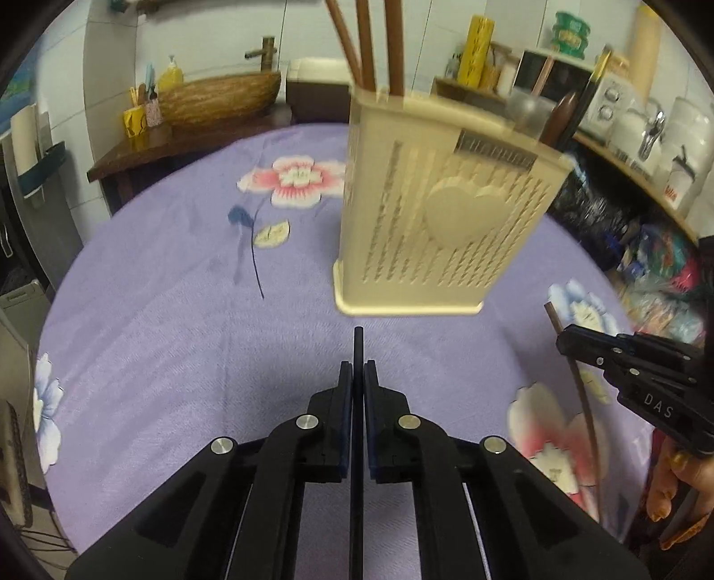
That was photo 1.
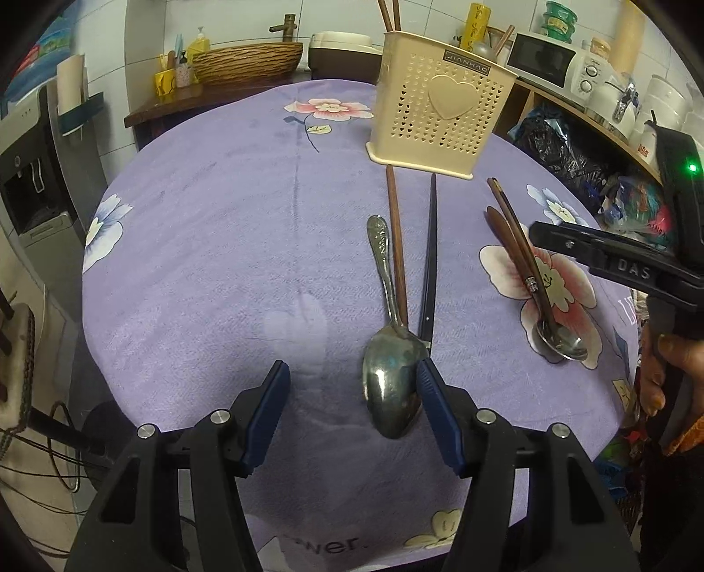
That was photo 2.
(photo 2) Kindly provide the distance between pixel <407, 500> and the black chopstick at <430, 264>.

149 mm

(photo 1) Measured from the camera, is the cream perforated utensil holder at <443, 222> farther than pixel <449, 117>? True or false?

True

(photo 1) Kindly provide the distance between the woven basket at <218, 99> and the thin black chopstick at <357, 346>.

707 mm

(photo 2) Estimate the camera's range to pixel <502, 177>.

329 mm

